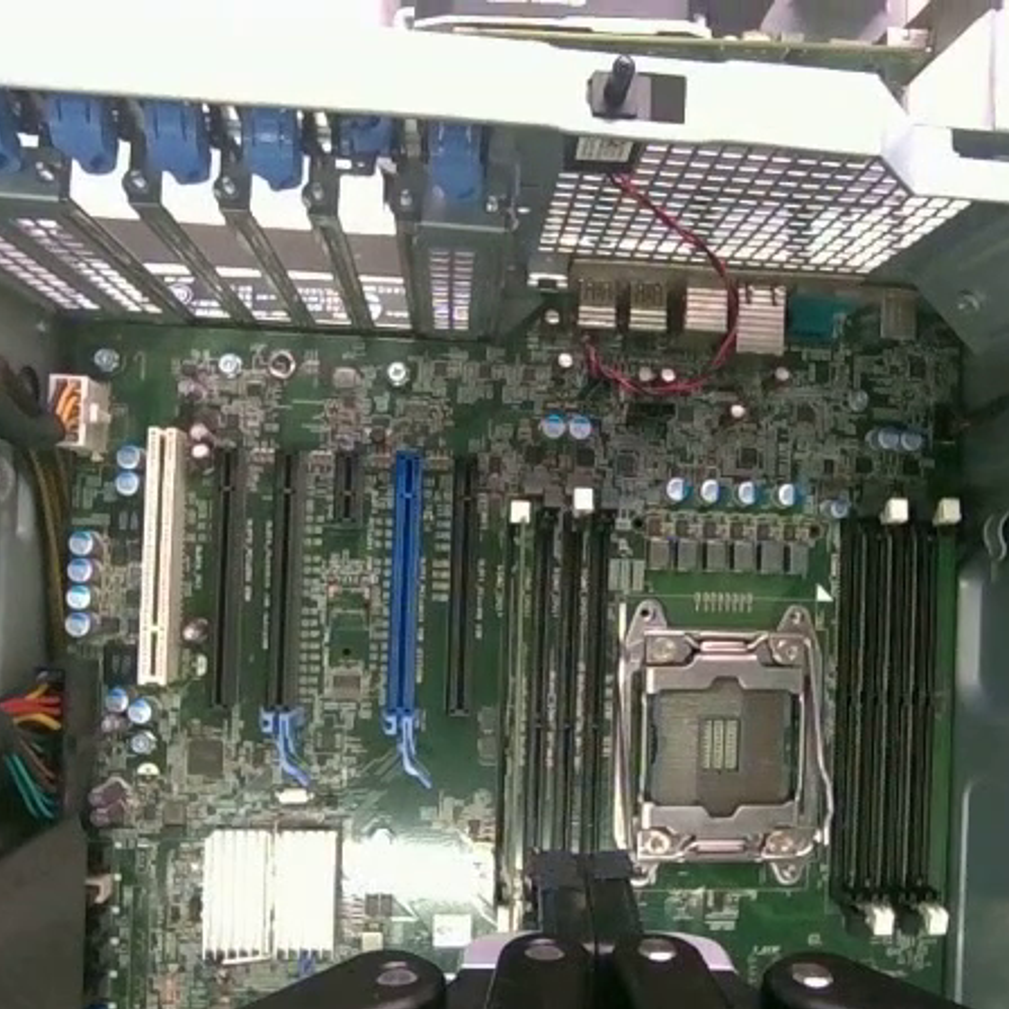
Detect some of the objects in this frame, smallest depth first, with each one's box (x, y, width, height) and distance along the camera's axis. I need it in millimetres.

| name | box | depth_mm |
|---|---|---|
| white PCI slot | [137, 428, 50, 257] | 298 |
| black PCIe slot | [209, 448, 36, 259] | 306 |
| blue PCIe slot | [383, 450, 49, 338] | 307 |
| black PCIe slot | [266, 450, 40, 257] | 308 |
| black RAM slot | [333, 450, 30, 75] | 312 |
| black PCIe slot | [446, 455, 34, 261] | 313 |
| black PCIe slot | [523, 509, 33, 338] | 322 |
| black RAM slot | [579, 516, 34, 335] | 322 |
| black PCIe slot | [547, 516, 39, 333] | 324 |
| silver CPU socket | [613, 599, 220, 286] | 328 |

